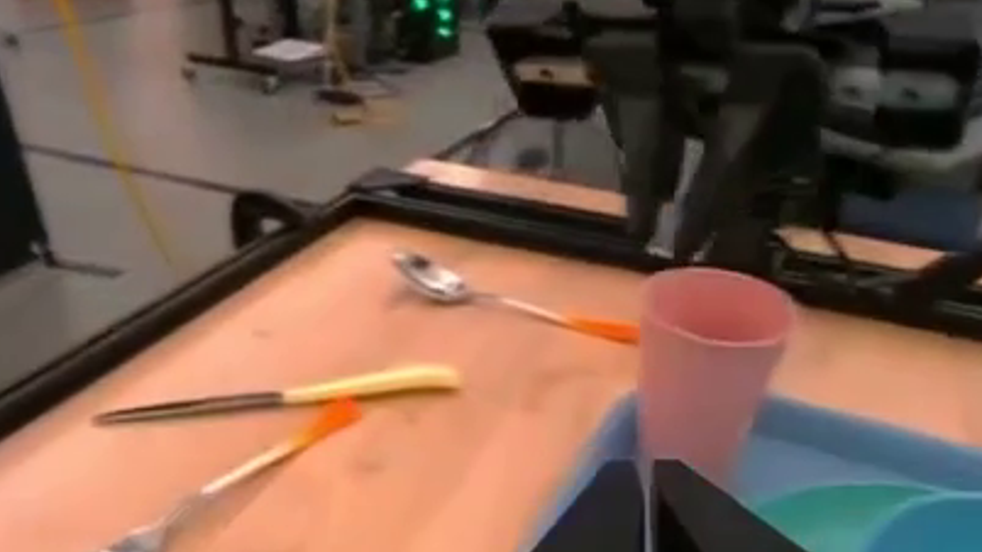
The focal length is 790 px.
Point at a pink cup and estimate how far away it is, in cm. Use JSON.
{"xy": [716, 377], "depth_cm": 39.5}
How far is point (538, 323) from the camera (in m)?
0.608
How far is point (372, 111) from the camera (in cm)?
389.7
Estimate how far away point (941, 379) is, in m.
0.575
